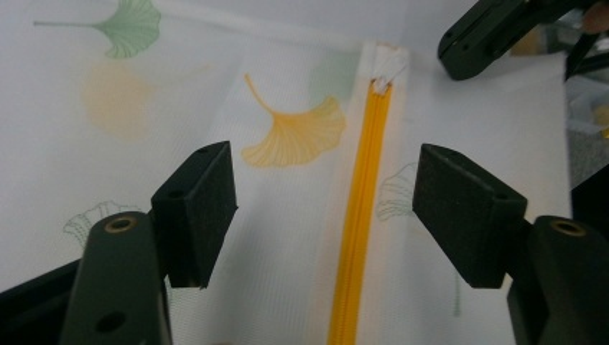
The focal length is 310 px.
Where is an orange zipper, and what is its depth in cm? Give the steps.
Position in the image: (359, 214)
Edge pixels: (346, 211), (372, 214)
Size in the image = √((372 − 346)² + (214 − 211)²) = 26 px
Actual size ≈ 1.1 cm
Distance from the camera = focal length × actual size ÷ size in the image = 310 × 1.1 ÷ 26 = 13.1 cm
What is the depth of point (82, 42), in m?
0.165
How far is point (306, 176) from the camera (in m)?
0.139
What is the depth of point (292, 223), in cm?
12.8
